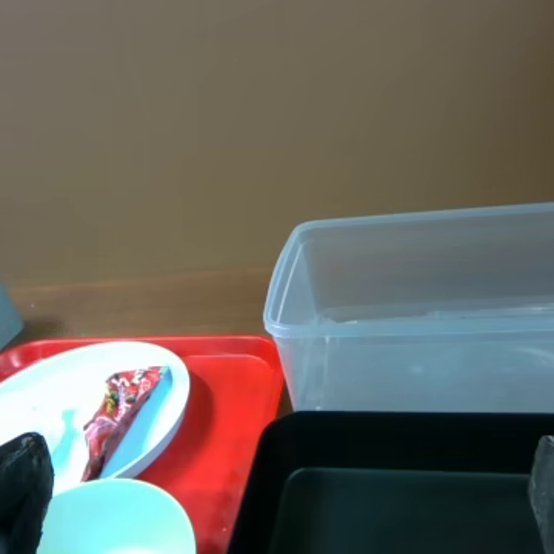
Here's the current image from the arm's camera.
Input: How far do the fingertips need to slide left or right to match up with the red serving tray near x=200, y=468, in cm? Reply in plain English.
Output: Around 6.3 cm to the left.
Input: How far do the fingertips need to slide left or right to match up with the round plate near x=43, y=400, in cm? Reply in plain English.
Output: Around 21.3 cm to the left.
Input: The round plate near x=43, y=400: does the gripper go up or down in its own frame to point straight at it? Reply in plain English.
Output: It's down.
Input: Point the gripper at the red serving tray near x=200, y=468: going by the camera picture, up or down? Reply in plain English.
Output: Down, in its own frame.
